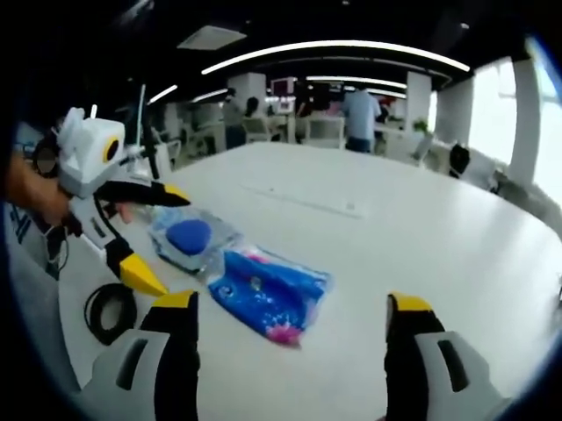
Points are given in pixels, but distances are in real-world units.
Query: how far apart pixel x=228, y=132 and pixel x=435, y=151
Roughly is fine.
Result: 13 feet
Query: Does the gap between the lens and pixel x=435, y=151 exceed 20 feet?
Result: no
Query: Please compute the straight-line distance between pixel x=413, y=89 and pixel x=295, y=258. Roughly is fine.
Result: 19 feet
Query: Let me know the depth of pixel x=197, y=106. Roughly is fine.
Result: 13 feet
Query: Next: depth of pixel x=161, y=128 minus depth of pixel x=228, y=132. Roughly is fine.
Result: 2 feet
Query: So which is further, pixel x=419, y=114 or pixel x=295, y=258?
Result: pixel x=419, y=114
Query: How far is pixel x=413, y=89 from me, looking through this camera? Roughly is fine.
Result: 11 feet
